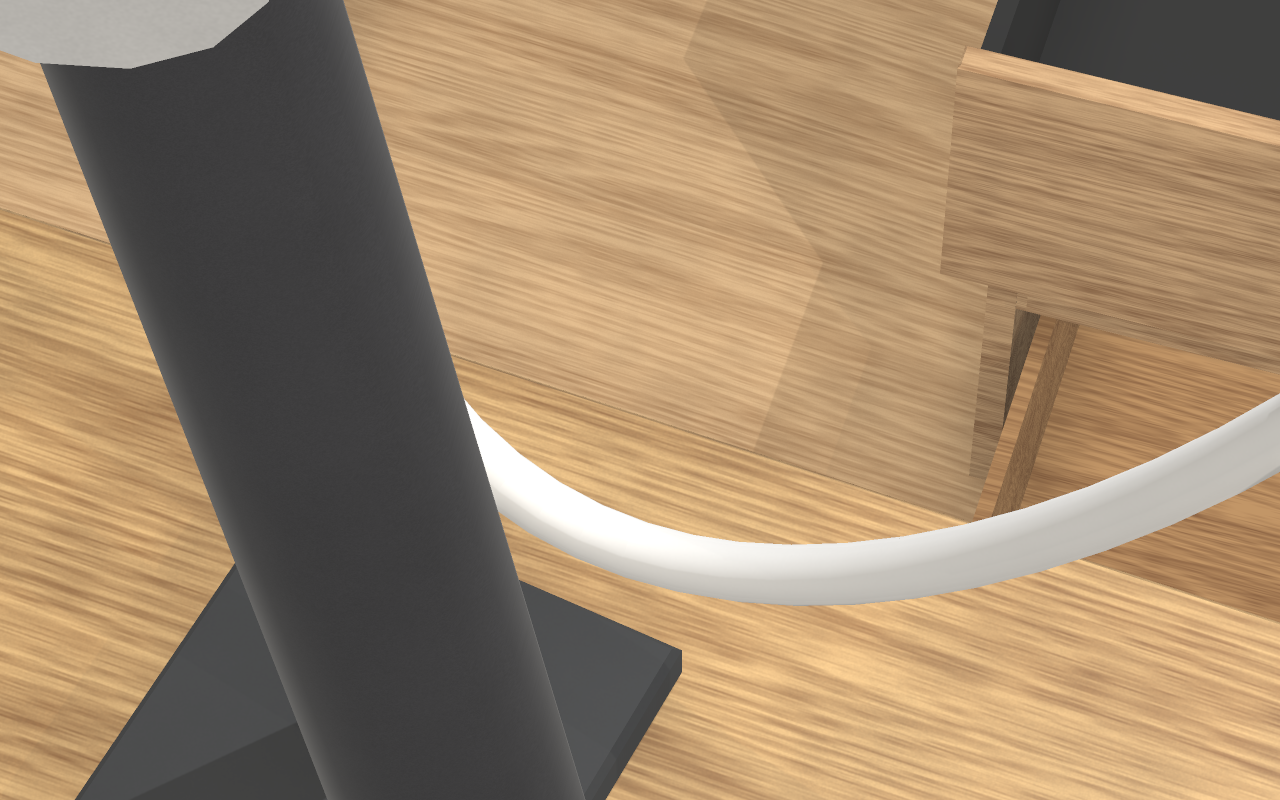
(1) How much further from the lens than point (x=514, y=465) is point (x=1144, y=454)? I need it in meters. A rough figure will do.
Solution: 1.3
(2) Point (x=587, y=654) — depth? I need it in meters. A rough figure will do.
Solution: 1.2
(3) If you stretched a string from point (x=712, y=41) straight to point (x=587, y=654), how long would it be? I need it in meters. A rough figure will do.
Solution: 1.3
(4) I'm checking: point (x=712, y=41) further than 5 m from the camera? (yes/no)
Solution: no
(5) From this vantage point, how far off is point (x=1274, y=562)? I need it in meters. A rough figure will do.
Solution: 2.3
(6) Tell me the distance from the camera to point (x=622, y=679). I need it in meters. A rough figure will do.
Solution: 1.2
